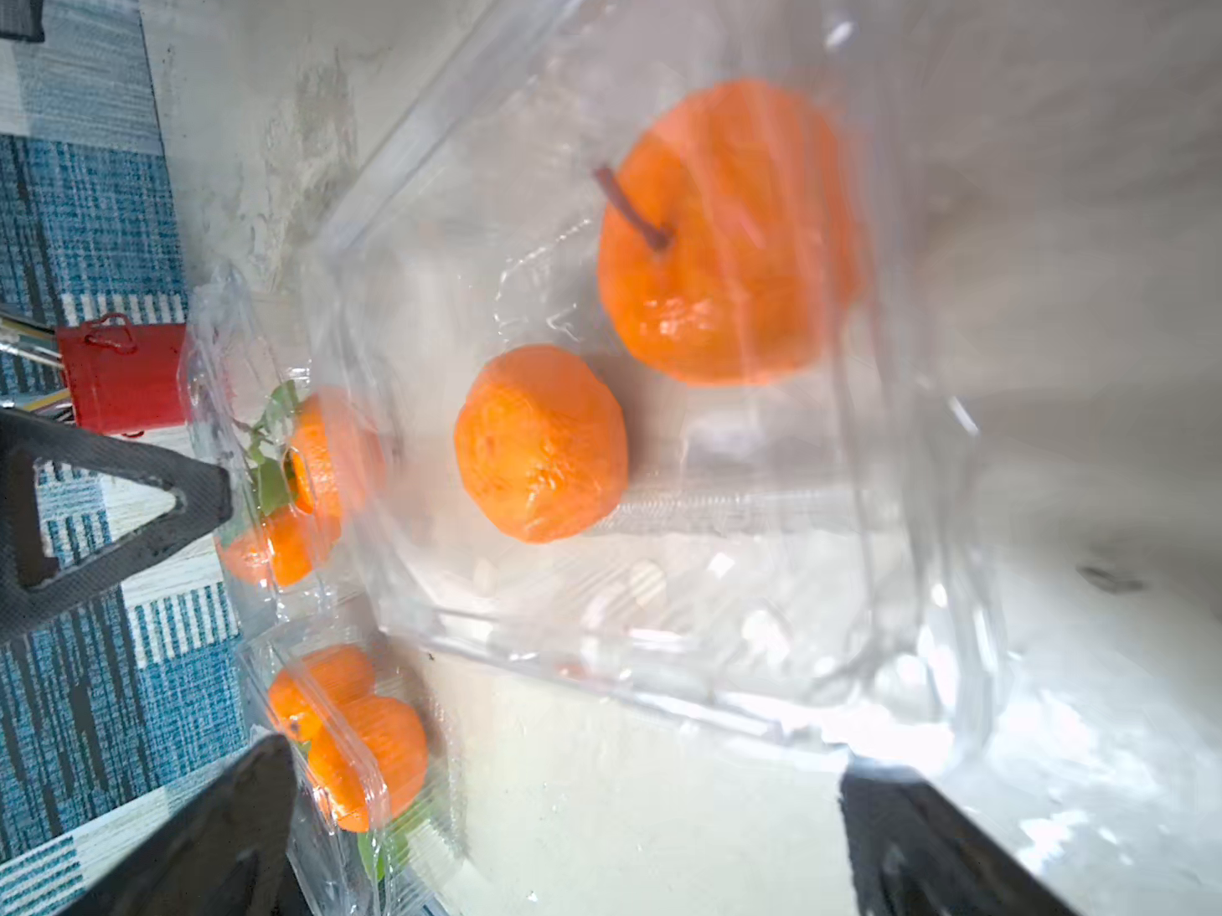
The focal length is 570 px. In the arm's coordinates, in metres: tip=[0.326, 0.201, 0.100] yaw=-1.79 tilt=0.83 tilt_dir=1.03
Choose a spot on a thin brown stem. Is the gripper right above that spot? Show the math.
Thin brown stem: pixel (649, 231)
Going straight down, the gripper lands at: (803, 602)
Gap right in the picture ≈ -0.031 m
Gap up in the picture ≈ 0.088 m
Picture right, in the arm's axes = (cos(yaw), sin(yaw)) = (cos(-1.79), sin(-1.79)) = (-0.217, -0.976)
Picture up, in the arm's axes = (-sin(yaw), cos(yaw)) = (0.976, -0.217)
Move = gap right * picture right + gap up * picture up = -0.031 * (-0.217, -0.976) + 0.088 * (0.976, -0.217) = (0.093, 0.011) m
Goal = tip + move = (0.326, 0.201) + (0.093, 0.011) = (0.419, 0.212) m
Distance to move = sqrt(0.093^2 + 0.011^2) = 0.094 m
Lined up (within 0.02 m)? 0.094 >= 0.02, so no
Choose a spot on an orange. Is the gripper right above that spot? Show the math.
Orange: pixel (543, 454)
Going straight down, the gripper lands at: (803, 602)
Gap right in the picture ≈ -0.063 m
Gap up in the picture ≈ 0.033 m
Picture right, in the arm's axes = (cos(yaw), sin(yaw)) = (cos(-1.79), sin(-1.79)) = (-0.217, -0.976)
Picture up, in the arm's axes = (-sin(yaw), cos(yaw)) = (0.976, -0.217)
Move = gap right * picture right + gap up * picture up = -0.063 * (-0.217, -0.976) + 0.033 * (0.976, -0.217) = (0.046, 0.054) m
Goal = tip + move = (0.326, 0.201) + (0.046, 0.054) = (0.372, 0.255) m
Distance to move = sqrt(0.046^2 + 0.054^2) = 0.071 m
Lined up (within 0.02 m)? 0.071 >= 0.02, so no
